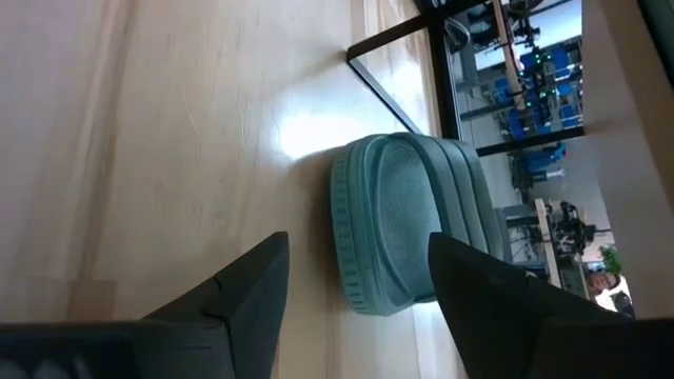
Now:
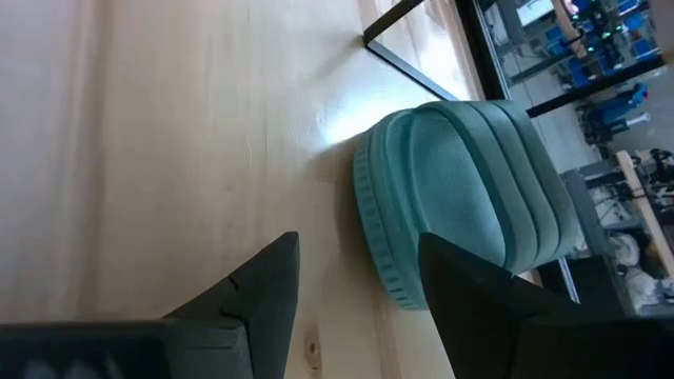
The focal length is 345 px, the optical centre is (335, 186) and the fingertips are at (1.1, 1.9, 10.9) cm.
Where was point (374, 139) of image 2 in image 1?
[353, 156]
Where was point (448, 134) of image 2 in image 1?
[410, 161]
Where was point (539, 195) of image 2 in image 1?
[478, 229]
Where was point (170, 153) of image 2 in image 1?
[174, 139]
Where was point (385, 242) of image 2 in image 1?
[353, 251]
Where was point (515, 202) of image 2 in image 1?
[460, 233]
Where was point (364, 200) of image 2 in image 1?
[338, 210]
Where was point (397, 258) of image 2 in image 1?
[361, 266]
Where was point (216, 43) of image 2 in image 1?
[227, 41]
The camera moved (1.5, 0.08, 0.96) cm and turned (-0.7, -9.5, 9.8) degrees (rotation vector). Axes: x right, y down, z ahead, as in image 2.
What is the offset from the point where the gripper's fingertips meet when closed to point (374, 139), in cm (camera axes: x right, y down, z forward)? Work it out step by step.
Same point in image 1: (353, 156)
Lens distortion: small
Without the rotation = (353, 156) rotated by (0.7, 9.5, -9.8) degrees = (405, 143)
Shift in x = 405 − 374 = 31 px
Pixels from centre = 405 − 335 = 70 px
Depth = (focal length × move right − pixels from centre × move ahead) ÷ shift = (345 × 1.5 − 70 × 0.96) ÷ 31 = (517.5 − 67.2) ÷ 31 = 450.3 ÷ 31 = 14.5 cm
Right of the camera = (x − centre x) × depth ÷ focal length = (374 − 335) × 14.5 ÷ 345 = 1.6 cm
Down from the camera = (y − centre y) × depth ÷ focal length = (139 − 186) × 14.5 ÷ 345 = -2.0 cm
From the fingertips = (right, down, depth) − fingertips = (1.6, -2.0, 14.5) − (1.1, 1.9, 10.9) = (0.5, -3.9, 3.6) cm
Between the fingers? no
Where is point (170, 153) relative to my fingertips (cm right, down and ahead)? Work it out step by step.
Same point in image 1: (174, 139)
Lens distortion: small
Without the rotation = (174, 139) rotated by (0.7, 9.5, -9.8) degrees = (233, 159)
Shift in x = 233 − 170 = 63 px
Pixels from centre = 233 − 335 = -102 px
Depth = (focal length × move right − pixels from centre × move ahead) ÷ shift = (345 × 1.5 − (-102) × 0.96) ÷ 63 = (517.5 − (-97.92)) ÷ 63 = 615.42 ÷ 63 = 9.8 cm
Right of the camera = (x − centre x) × depth ÷ focal length = (170 − 335) × 9.8 ÷ 345 = -4.7 cm
Down from the camera = (y − centre y) × depth ÷ focal length = (153 − 186) × 9.8 ÷ 345 = -0.9 cm
From the fingertips = (right, down, depth) − fingertips = (-4.7, -0.9, 9.8) − (1.1, 1.9, 10.9) = (-5.8, -2.8, -1.1) cm
Between the fingers? no
